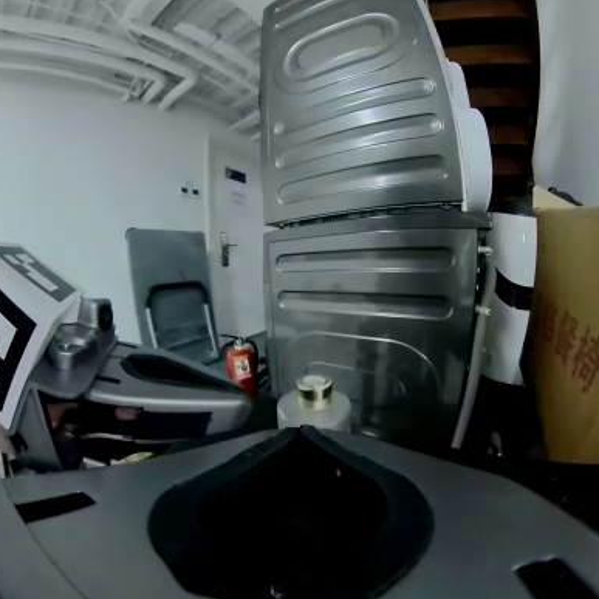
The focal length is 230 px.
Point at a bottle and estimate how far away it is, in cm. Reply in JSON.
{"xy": [313, 404], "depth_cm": 18.7}
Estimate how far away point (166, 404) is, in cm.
11.3
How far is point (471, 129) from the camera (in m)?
0.320
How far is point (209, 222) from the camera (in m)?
1.984
